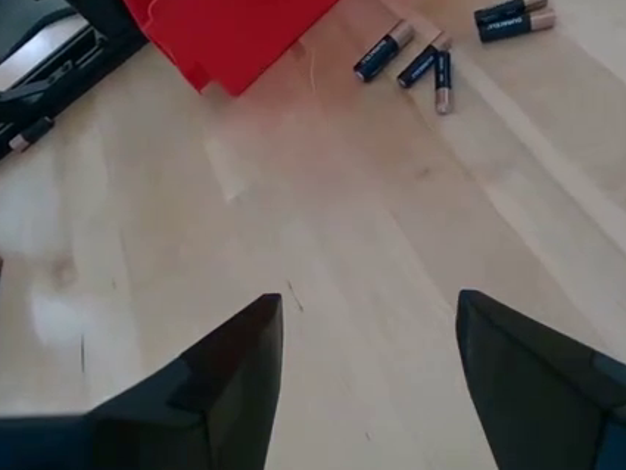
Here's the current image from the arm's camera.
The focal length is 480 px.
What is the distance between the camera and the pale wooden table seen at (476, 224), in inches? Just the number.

9.9

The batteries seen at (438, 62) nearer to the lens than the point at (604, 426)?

no

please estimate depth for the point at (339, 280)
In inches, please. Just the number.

10.9

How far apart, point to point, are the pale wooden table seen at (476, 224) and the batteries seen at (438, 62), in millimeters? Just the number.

114

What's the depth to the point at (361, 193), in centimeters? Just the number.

29.4

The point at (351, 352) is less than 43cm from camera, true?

yes

